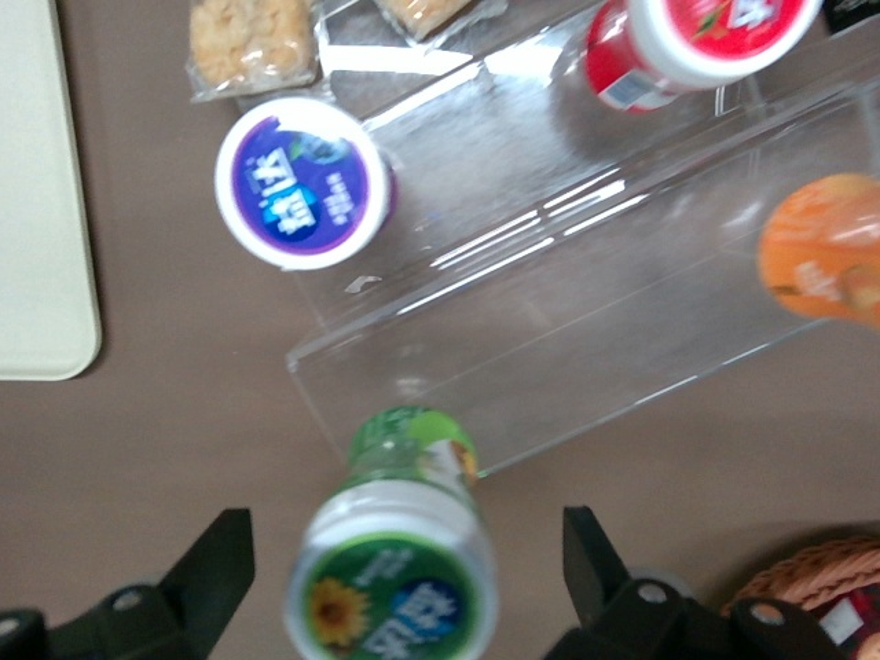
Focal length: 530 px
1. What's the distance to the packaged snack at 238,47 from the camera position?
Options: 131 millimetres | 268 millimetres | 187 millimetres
268 millimetres
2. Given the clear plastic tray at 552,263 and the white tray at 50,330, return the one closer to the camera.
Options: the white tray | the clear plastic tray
the clear plastic tray
